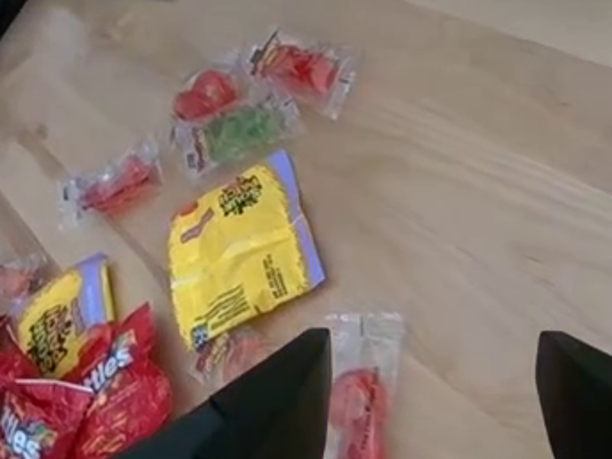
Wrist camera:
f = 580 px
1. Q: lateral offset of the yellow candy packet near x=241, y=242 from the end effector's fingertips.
7.8 centimeters left
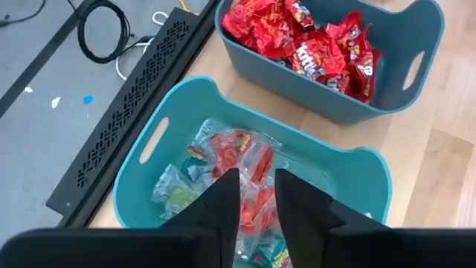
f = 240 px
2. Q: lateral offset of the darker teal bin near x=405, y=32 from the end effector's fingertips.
17.1 centimeters right
